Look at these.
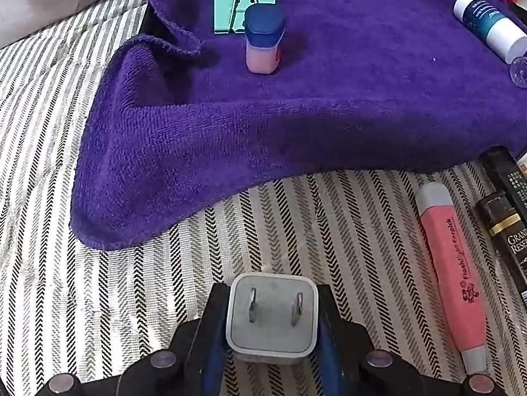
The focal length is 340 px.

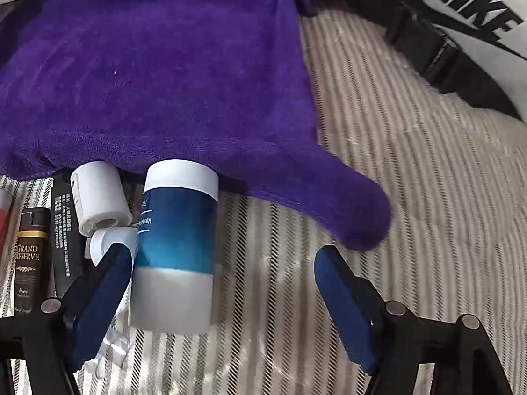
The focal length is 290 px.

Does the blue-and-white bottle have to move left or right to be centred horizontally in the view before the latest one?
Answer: Left.
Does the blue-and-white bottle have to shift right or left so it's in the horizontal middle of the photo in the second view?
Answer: Right.
